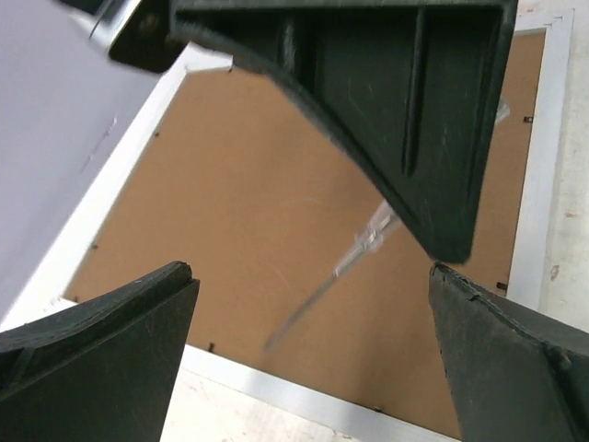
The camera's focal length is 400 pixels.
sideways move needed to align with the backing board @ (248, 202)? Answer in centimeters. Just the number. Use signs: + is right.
-6.5
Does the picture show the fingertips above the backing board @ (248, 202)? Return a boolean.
false
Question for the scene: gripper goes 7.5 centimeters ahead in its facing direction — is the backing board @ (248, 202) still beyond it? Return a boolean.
true
